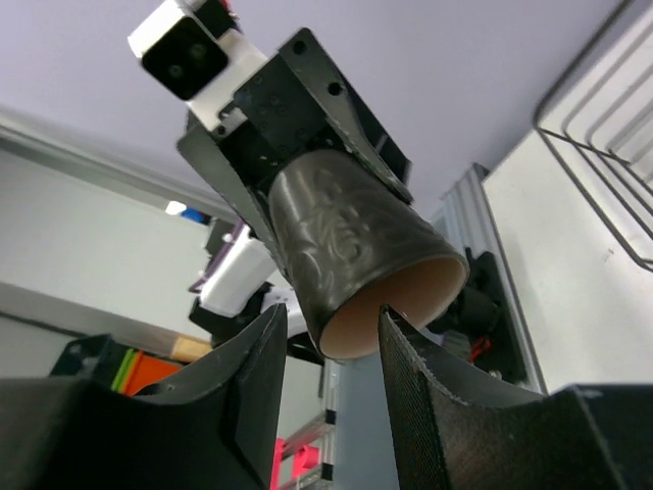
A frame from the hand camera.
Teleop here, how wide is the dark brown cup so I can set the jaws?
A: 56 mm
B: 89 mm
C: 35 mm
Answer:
A
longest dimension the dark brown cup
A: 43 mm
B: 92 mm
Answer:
B
